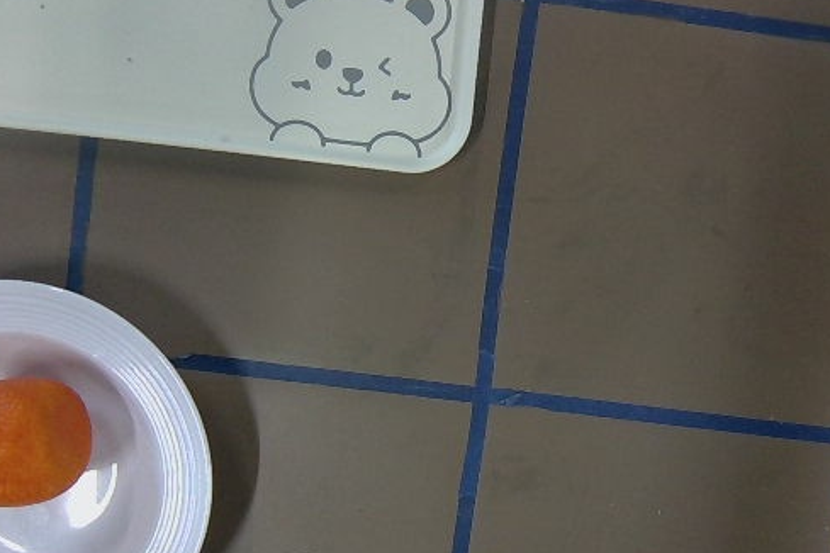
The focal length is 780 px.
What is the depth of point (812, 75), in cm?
47.2
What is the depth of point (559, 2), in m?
0.46
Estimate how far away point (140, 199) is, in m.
0.46
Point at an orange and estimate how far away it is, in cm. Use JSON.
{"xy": [12, 438], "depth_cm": 40.0}
